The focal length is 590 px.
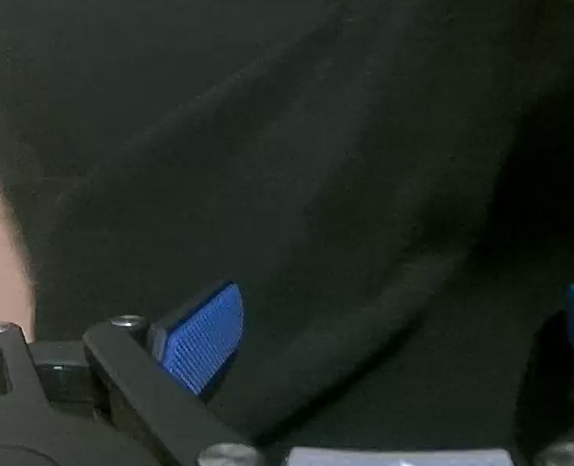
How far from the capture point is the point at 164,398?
3.24 inches

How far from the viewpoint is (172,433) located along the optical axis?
73mm

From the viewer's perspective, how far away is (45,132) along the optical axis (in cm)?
28.0

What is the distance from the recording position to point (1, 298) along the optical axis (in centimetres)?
23.3

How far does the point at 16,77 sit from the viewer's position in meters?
0.329

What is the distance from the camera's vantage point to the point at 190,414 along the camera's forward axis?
0.078 meters

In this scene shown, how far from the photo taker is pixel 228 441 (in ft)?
0.233
